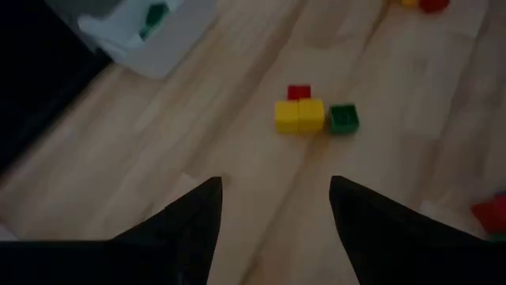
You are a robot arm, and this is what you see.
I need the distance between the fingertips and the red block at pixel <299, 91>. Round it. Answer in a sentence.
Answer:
Right now, the red block at pixel <299, 91> is 26 cm from the gripper tips.
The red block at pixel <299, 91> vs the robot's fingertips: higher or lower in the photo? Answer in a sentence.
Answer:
In the photo, the red block at pixel <299, 91> appears higher than the robot's fingertips.
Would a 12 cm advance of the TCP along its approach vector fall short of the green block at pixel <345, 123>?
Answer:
yes
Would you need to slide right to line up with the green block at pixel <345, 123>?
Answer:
yes
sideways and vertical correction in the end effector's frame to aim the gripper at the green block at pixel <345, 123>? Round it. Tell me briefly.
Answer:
Go 10 cm to the right and 3 cm down.
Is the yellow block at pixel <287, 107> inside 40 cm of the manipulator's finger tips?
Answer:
yes
